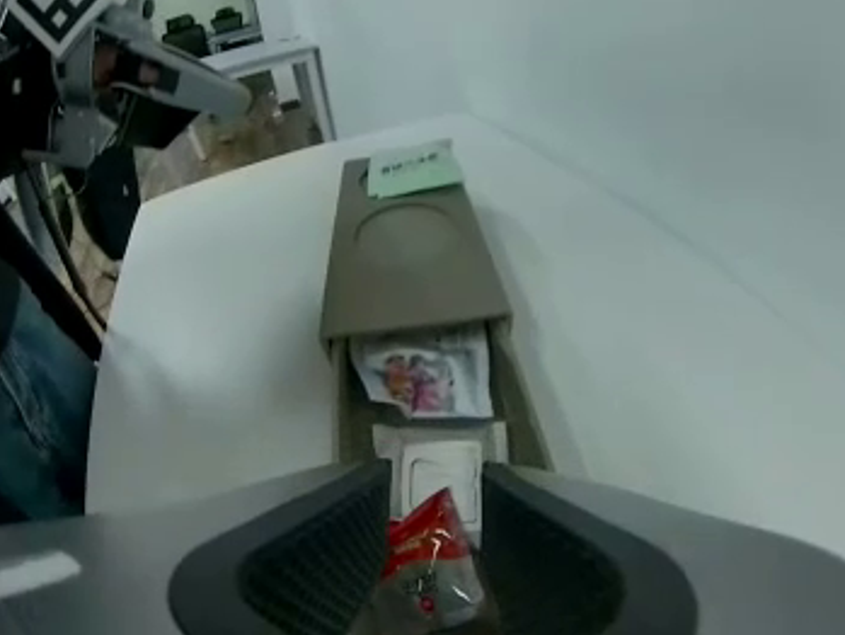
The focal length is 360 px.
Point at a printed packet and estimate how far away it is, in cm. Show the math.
Location: (424, 376)
Edge pixels: (360, 379), (490, 372)
Span in pixels = √((490 - 360)² + (379 - 372)²) = 130 px
Physical span ≈ 8.3 cm
Distance from the camera = focal length × physical span / span in pixels = 360 × 8.3 / 130 = 23.0 cm
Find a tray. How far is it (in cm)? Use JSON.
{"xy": [407, 250], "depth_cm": 26.3}
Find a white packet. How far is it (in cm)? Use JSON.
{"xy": [424, 466], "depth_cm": 19.7}
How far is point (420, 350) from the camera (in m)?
0.240
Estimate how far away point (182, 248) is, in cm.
39.5
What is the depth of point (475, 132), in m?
0.589
